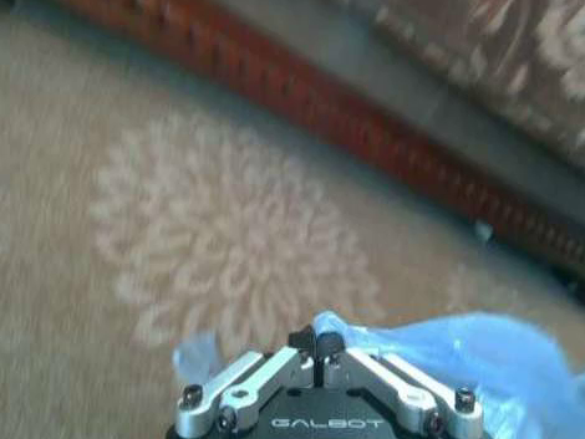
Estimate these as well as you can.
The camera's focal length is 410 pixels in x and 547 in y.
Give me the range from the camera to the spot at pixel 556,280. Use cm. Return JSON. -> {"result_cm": 118.4}
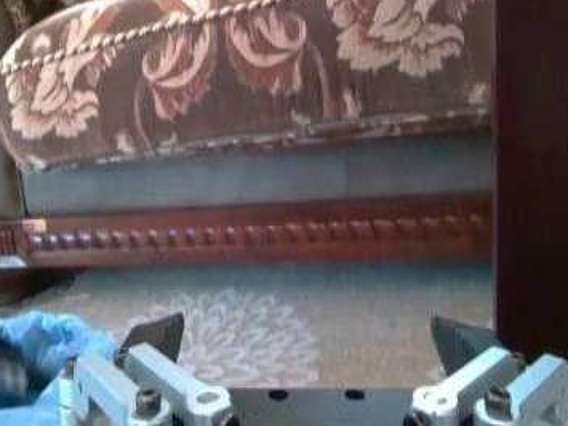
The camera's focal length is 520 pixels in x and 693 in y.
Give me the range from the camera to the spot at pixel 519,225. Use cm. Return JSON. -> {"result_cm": 53.0}
